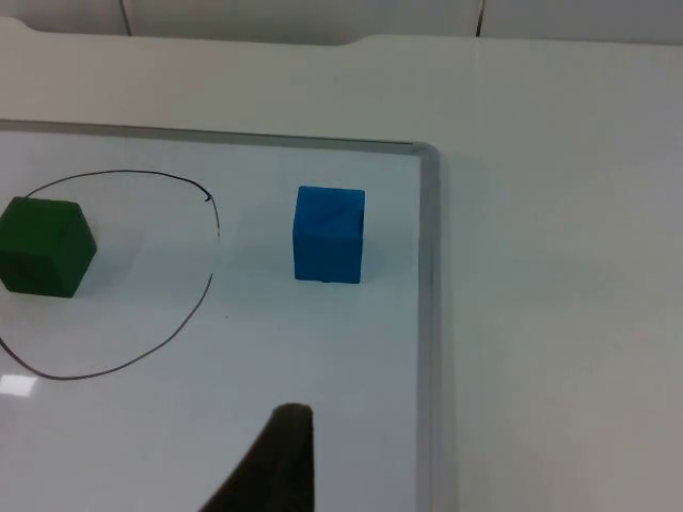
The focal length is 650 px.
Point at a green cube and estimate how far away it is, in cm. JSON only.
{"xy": [48, 248], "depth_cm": 43.4}
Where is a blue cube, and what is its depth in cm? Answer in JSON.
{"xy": [331, 213], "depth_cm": 45.5}
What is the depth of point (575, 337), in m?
0.451
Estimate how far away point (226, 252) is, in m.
0.498
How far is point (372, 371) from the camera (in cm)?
42.7
